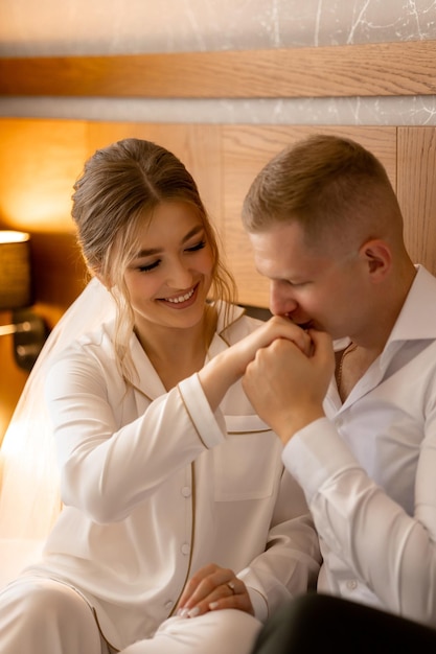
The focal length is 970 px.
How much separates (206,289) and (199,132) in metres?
0.75

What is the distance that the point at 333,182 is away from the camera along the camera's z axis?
1419mm

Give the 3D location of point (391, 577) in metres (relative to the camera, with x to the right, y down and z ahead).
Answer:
(0.22, 0.32, 1.26)

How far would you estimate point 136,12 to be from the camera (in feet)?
8.91

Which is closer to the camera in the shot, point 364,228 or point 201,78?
point 364,228

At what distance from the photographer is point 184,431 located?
153cm

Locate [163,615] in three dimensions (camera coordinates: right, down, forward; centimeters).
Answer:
(-10, 52, 174)

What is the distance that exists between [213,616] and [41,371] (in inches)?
39.6

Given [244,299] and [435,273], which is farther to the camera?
[244,299]

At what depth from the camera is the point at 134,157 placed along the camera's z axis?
1838 mm

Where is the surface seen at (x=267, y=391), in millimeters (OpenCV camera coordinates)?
(72, 94, 1425)

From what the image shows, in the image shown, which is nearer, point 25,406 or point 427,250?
point 427,250

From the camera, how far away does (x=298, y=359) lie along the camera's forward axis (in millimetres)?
1438

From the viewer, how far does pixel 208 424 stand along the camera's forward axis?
152cm

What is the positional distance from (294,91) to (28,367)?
4.97 ft

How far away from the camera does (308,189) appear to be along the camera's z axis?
1.42 metres

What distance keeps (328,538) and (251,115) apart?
1.31 m

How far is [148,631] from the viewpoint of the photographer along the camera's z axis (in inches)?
68.4

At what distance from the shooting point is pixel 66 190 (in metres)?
3.05

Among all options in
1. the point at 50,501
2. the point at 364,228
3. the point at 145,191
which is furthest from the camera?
the point at 50,501

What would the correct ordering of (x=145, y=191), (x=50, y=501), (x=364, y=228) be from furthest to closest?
(x=50, y=501) → (x=145, y=191) → (x=364, y=228)

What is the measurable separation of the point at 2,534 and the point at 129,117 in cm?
122

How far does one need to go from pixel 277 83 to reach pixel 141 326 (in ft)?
2.28
